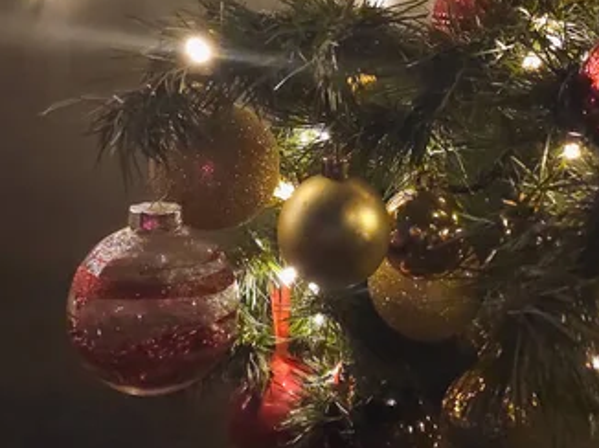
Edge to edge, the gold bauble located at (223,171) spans 6 cm.
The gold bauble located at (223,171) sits 73 cm from the camera.
